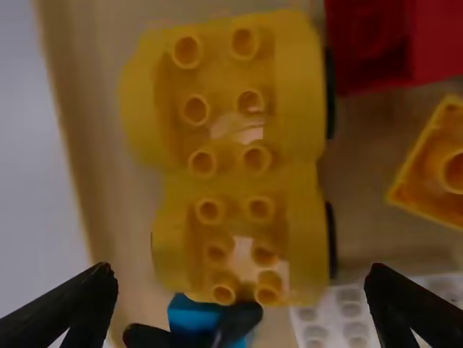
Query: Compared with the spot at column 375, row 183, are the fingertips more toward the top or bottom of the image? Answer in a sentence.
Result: The fingertips are closer to the bottom edge than the spot at column 375, row 183.
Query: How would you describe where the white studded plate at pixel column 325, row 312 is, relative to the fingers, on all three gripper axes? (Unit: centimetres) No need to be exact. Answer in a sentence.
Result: Relative to the jaws and in their own frame, the white studded plate at pixel column 325, row 312 is 4 cm right, 3 cm down and 1 cm forward.
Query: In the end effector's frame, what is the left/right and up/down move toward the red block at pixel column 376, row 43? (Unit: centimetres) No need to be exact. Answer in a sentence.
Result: The lateral and vertical move bringing the gripper in line with the red block at pixel column 376, row 43 is 4 cm right and 7 cm up.
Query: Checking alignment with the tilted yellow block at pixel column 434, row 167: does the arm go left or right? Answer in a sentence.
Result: Measured against the claw, the tilted yellow block at pixel column 434, row 167 lies right.
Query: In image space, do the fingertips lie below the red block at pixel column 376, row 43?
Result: Yes.
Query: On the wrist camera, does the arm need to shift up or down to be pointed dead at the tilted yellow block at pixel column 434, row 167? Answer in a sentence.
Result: To point right at the tilted yellow block at pixel column 434, row 167, the image-frame shift for the gripper is up.
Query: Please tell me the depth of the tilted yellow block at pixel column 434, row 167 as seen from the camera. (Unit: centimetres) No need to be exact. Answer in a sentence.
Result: The tilted yellow block at pixel column 434, row 167 sits 8 cm from the camera.
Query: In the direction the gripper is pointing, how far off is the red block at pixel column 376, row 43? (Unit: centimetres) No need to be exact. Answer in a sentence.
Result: In the gripper's forward direction, the gap from the tips to the red block at pixel column 376, row 43 measures 1 cm.
